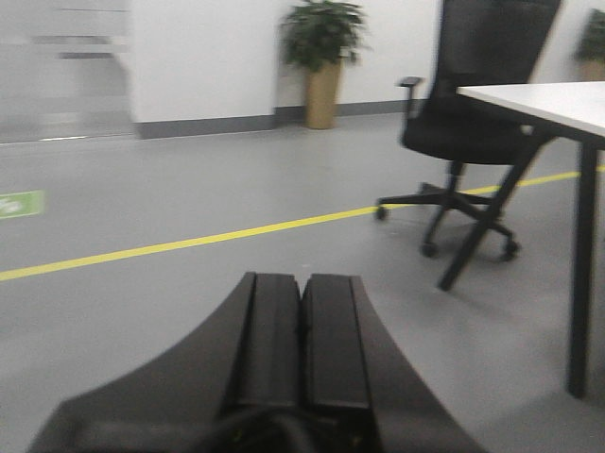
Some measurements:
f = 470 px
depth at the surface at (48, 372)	4 ft
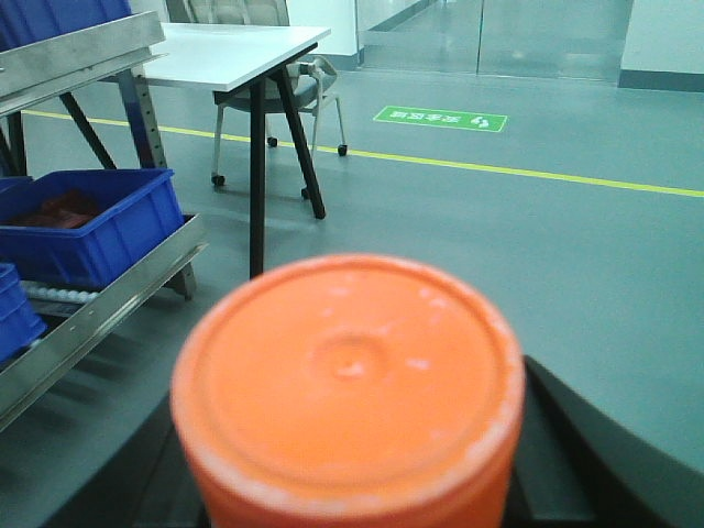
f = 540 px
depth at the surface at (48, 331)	4 ft
